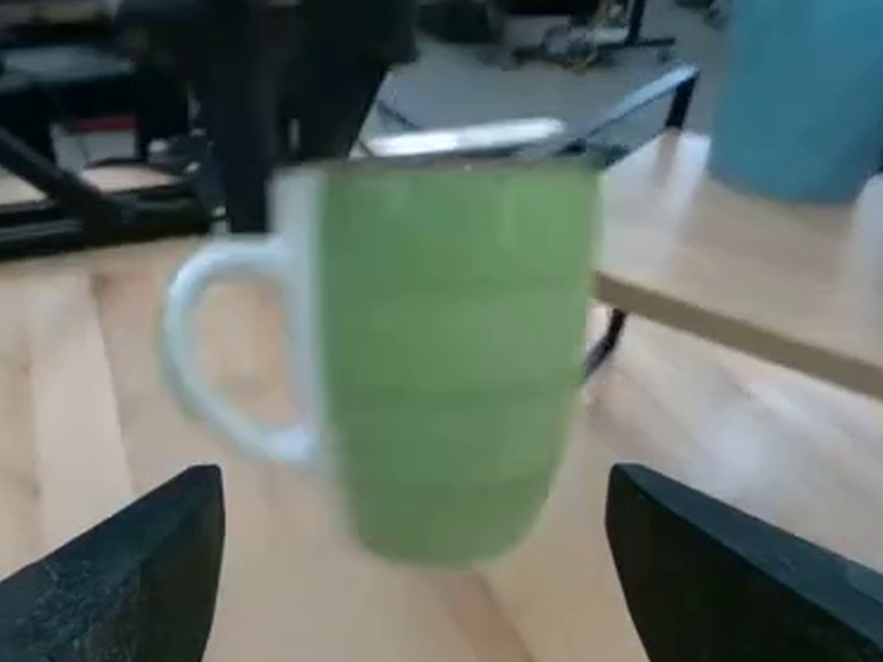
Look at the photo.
**Question:** In the camera view, is neither 'the gripper is right of the white handle at (229, 259)' nor 'the white handle at (229, 259) is left of the gripper' false?
**Answer:** yes

**Question:** Would the white handle at (229, 259) mostly fit inside a crop of the image's left half?
**Answer:** yes

